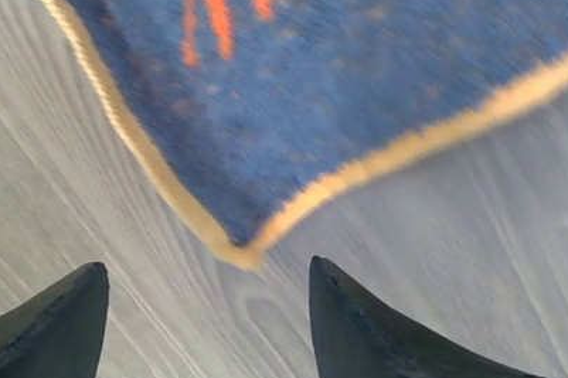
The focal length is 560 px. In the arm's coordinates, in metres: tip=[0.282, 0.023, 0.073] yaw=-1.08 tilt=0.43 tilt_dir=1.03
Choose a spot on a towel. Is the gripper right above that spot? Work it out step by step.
Towel: pixel (291, 26)
Going straight down, the gripper lands at: (240, 196)
Gap right in the image ≈ 0.015 m
Gap up in the image ≈ 0.056 m
Image right, in the arm's axes = (cos(yaw), sin(yaw)) = (cos(-1.08), sin(-1.08)) = (0.471, -0.882)
Image up, in the arm's axes = (-sin(yaw), cos(yaw)) = (0.882, 0.471)
Move = gap right × image right + gap up × image up = 0.015 × (0.471, -0.882) + 0.056 × (0.882, 0.471) = (0.056, 0.013) m
New position = tip + move = (0.282, 0.023) + (0.056, 0.013) = (0.338, 0.036) m
Distance to move = √(0.056² + 0.013²) = 0.057 m
Lined up (within 0.02 m)? 0.057 ≥ 0.02, so no
